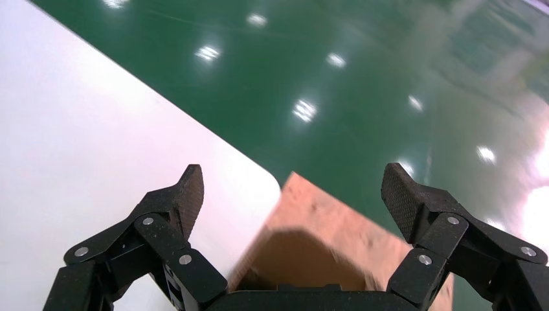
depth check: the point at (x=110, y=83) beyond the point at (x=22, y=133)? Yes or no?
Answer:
Yes.
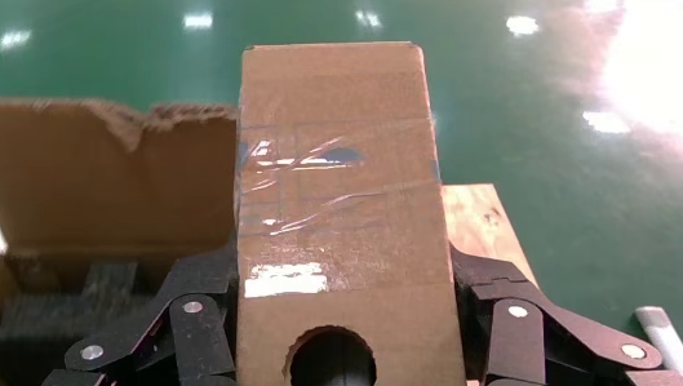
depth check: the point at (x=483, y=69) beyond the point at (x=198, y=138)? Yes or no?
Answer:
Yes.
